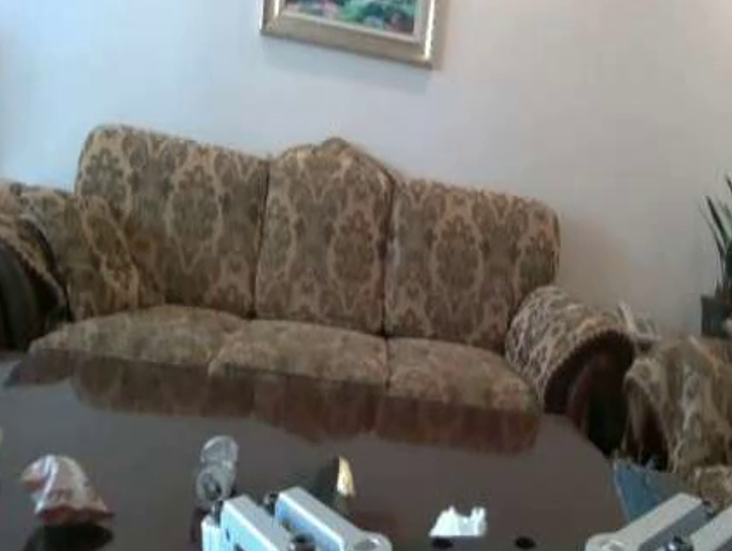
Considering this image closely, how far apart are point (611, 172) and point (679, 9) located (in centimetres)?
69.2

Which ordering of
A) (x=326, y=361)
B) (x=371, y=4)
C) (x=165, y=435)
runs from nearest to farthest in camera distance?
(x=165, y=435) < (x=326, y=361) < (x=371, y=4)

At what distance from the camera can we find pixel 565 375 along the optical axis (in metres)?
1.818

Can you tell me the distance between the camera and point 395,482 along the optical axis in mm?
1005

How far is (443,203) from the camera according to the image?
2437 millimetres

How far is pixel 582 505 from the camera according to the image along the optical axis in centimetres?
99.7

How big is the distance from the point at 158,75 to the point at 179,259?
725 mm

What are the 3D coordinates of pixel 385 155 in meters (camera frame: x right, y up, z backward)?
(0.098, 0.430, -2.710)

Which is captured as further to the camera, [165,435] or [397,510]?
[165,435]

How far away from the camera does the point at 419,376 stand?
1.875m

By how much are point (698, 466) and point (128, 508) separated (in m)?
1.392

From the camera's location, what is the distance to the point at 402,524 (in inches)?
34.55

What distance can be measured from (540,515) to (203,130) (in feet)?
7.292

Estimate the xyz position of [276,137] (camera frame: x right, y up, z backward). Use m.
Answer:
(-0.409, 0.481, -2.719)

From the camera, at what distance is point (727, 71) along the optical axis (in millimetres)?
2629

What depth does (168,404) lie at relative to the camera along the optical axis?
4.114ft

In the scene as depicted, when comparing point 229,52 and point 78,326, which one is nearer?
point 78,326

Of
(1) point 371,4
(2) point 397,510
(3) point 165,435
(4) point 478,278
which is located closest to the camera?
(2) point 397,510

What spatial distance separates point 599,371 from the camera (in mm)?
1817

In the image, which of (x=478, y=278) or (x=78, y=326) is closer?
(x=78, y=326)

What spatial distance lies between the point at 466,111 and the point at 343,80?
1.942ft

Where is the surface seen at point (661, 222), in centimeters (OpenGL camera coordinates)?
(149.4, 20.2, -267.9)

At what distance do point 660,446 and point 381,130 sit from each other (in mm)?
1625
